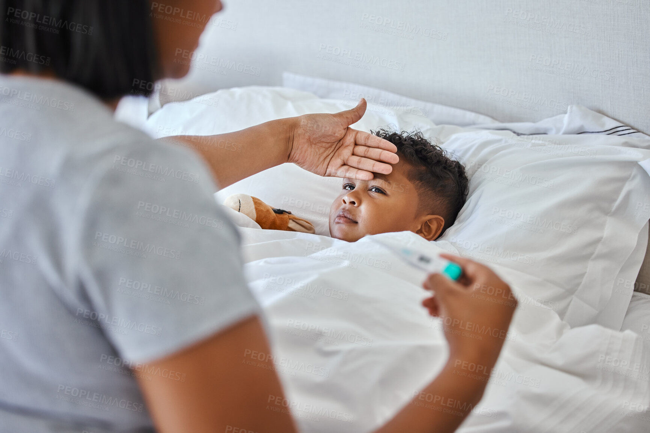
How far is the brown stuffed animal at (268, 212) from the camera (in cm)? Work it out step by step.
Edges: (227, 197), (314, 233)
Physical size ~ 23.2 cm
Apparent size = sqrt((314 - 227)**2 + (233 - 197)**2) = 94 px
Focal length ~ 480 px
Distance = focal length * physical size / apparent size = 480 * 23.2 / 94 = 118.5 cm
